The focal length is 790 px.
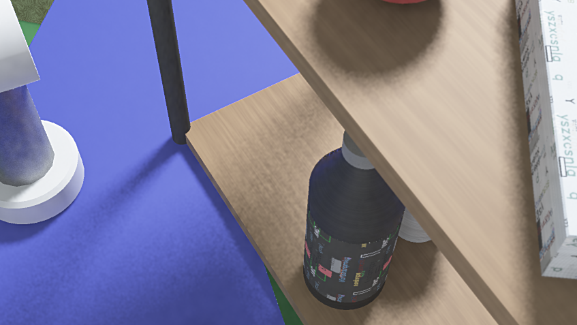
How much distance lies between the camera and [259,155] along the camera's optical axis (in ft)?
2.352

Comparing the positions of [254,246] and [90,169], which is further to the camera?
[90,169]

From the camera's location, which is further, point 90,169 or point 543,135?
point 90,169

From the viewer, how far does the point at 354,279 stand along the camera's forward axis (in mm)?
586

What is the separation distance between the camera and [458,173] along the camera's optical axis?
1.164 feet

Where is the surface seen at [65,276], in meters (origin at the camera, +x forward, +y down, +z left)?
(0.666, 0.096, 0.189)

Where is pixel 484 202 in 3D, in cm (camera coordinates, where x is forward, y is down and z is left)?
(34.6, 1.8, -8.7)

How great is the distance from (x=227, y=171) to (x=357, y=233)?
0.689ft

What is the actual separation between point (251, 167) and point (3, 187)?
215 mm

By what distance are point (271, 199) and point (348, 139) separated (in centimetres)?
21.0

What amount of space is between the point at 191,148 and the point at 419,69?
378 mm

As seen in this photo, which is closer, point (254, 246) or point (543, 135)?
point (543, 135)

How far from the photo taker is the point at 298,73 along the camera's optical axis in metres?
0.771

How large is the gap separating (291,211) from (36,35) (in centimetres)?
34.3

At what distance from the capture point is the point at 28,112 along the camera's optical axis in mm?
620

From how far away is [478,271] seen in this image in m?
0.328

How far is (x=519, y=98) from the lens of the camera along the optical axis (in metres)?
0.379

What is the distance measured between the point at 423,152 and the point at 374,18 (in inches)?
3.38

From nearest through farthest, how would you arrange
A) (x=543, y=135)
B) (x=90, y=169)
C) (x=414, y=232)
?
(x=543, y=135) < (x=414, y=232) < (x=90, y=169)

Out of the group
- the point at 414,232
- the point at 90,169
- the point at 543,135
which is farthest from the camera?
the point at 90,169

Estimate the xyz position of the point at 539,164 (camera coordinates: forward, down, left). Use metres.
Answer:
(0.344, 0.001, -0.110)

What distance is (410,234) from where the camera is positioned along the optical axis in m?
0.656

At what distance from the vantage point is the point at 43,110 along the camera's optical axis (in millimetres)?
762
